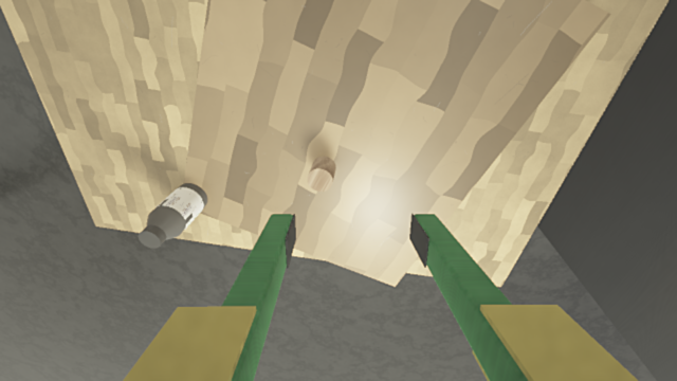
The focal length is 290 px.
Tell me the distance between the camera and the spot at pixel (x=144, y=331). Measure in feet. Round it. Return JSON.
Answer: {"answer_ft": 6}
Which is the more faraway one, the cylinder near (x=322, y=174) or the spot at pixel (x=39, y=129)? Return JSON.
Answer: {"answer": "spot at pixel (x=39, y=129)"}
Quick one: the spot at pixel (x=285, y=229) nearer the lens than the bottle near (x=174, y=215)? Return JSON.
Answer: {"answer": true}
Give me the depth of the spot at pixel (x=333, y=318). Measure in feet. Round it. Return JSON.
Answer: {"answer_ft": 5}
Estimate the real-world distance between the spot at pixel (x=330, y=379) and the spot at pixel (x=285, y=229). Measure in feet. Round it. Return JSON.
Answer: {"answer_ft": 7}
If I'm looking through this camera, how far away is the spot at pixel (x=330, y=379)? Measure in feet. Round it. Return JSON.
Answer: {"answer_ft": 7}
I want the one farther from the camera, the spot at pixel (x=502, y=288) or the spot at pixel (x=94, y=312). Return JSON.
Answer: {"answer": "spot at pixel (x=94, y=312)"}
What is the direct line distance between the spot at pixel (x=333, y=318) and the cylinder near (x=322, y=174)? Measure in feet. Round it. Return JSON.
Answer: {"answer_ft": 5}
